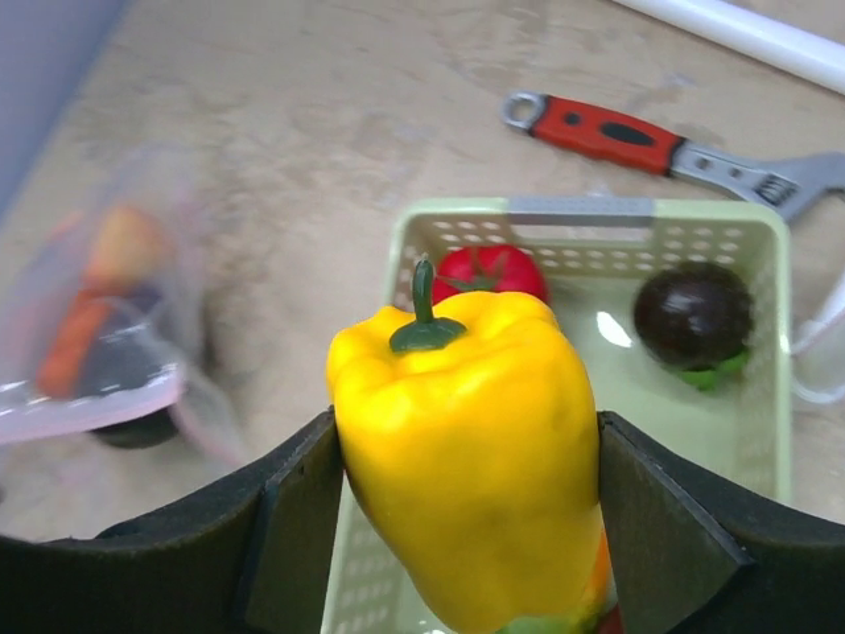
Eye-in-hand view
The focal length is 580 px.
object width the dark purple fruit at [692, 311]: 0.06 m
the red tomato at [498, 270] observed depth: 0.33 m
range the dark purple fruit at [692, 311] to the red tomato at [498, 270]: 0.11 m
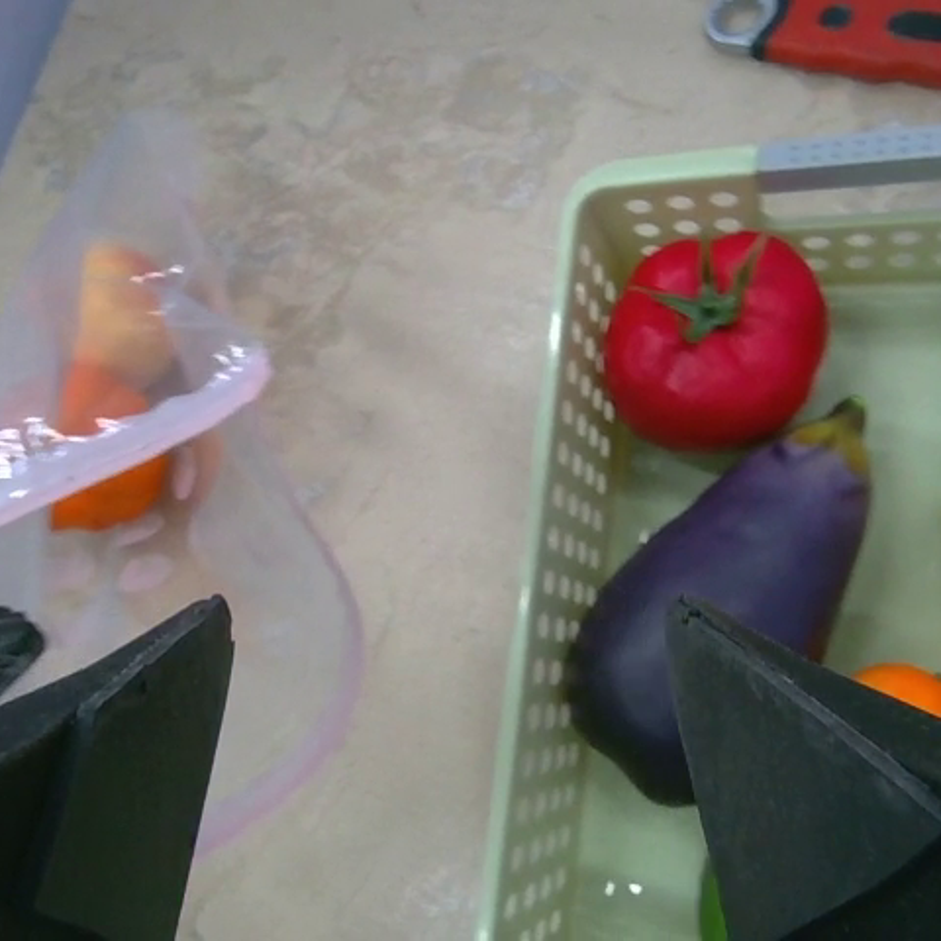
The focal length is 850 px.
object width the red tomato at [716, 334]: 0.07 m
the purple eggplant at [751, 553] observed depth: 0.27 m
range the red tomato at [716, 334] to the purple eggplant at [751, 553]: 0.07 m
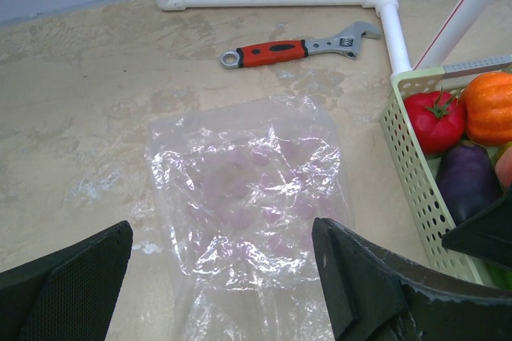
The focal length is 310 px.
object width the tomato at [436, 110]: 0.07 m
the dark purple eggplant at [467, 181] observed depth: 0.33 m
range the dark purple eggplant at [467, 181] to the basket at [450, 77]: 0.13 m
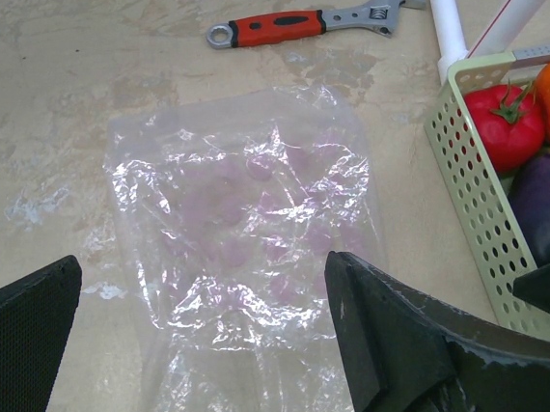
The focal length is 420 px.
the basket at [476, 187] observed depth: 0.35 m
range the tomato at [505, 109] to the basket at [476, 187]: 0.08 m
